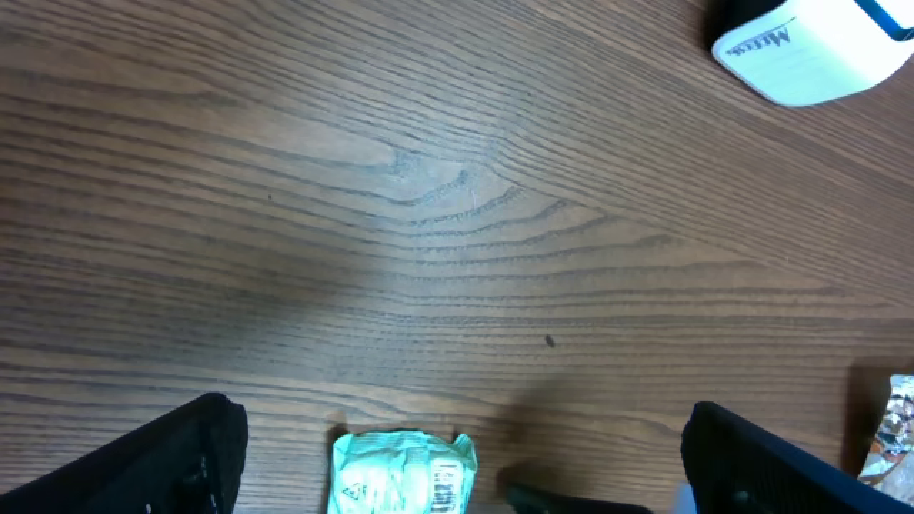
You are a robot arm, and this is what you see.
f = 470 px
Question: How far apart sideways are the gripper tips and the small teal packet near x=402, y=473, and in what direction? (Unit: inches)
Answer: Left by 1 inch

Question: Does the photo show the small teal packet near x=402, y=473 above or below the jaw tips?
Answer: Below

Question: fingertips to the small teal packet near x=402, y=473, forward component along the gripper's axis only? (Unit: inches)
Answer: Approximately 4 inches

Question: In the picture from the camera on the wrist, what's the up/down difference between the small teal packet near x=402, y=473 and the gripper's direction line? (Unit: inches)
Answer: Down by 5 inches

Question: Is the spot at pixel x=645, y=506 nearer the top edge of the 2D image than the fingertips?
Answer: No

